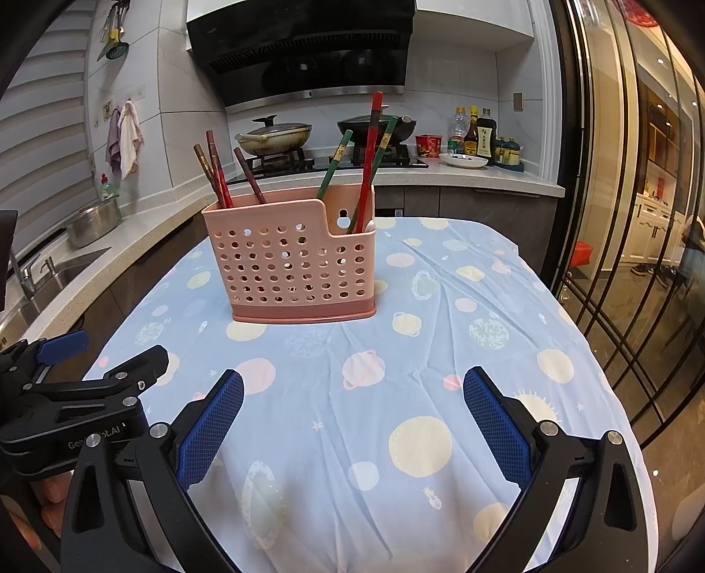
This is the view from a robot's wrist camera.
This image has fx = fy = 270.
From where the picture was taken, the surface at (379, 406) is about 22.3 centimeters away.
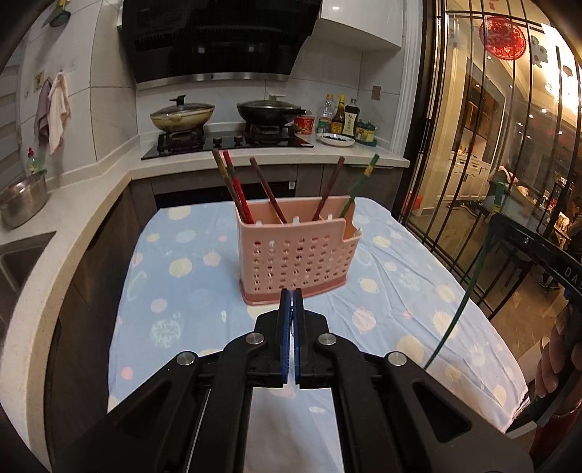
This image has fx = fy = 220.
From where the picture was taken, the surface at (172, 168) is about 70.3 centimeters away.
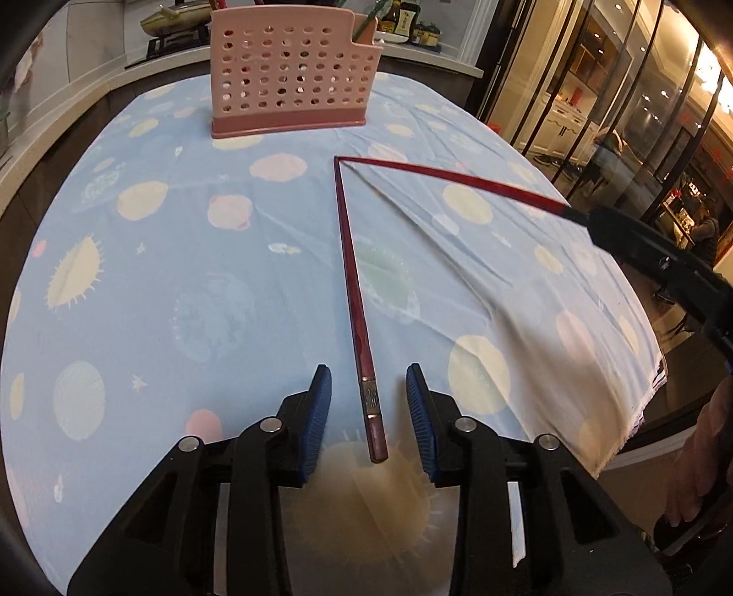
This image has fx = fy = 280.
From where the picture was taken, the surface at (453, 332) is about 15.6 centimeters away.
